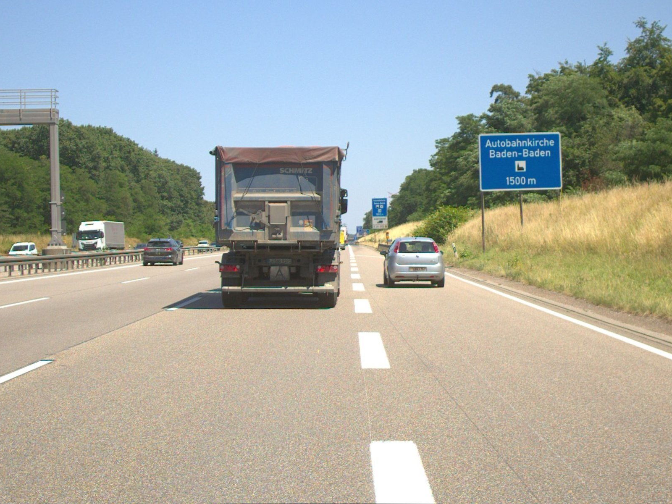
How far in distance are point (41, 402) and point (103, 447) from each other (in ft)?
9.13

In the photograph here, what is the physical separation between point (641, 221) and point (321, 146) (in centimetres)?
1772

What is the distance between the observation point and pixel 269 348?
64.4 feet

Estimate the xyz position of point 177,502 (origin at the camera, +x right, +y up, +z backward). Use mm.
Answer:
(-913, -1429, -8250)

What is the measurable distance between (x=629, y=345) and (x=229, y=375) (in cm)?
689

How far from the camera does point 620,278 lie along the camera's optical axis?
35.7 metres

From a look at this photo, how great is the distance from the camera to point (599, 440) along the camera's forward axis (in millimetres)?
10866

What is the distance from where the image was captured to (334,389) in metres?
14.4

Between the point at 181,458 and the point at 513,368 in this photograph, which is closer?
the point at 181,458

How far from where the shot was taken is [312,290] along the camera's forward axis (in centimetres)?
2836

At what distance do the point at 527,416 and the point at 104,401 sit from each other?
3.86 metres

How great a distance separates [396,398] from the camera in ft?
44.6

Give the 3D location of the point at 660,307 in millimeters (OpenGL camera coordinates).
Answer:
(5943, -1003, -26463)

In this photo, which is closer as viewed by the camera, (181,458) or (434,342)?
(181,458)

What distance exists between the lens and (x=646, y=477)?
30.2ft

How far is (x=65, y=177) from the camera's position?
2763 inches

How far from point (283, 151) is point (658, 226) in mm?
15479

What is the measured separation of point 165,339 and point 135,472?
1211 centimetres

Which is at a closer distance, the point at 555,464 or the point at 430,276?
the point at 555,464

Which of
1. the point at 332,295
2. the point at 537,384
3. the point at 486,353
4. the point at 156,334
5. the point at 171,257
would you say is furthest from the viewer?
the point at 171,257

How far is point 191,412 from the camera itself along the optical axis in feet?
40.2

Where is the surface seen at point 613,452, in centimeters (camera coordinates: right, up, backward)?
(198, -142, -1031)

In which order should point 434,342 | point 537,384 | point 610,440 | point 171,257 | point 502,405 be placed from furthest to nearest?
point 171,257 > point 434,342 > point 537,384 > point 502,405 > point 610,440
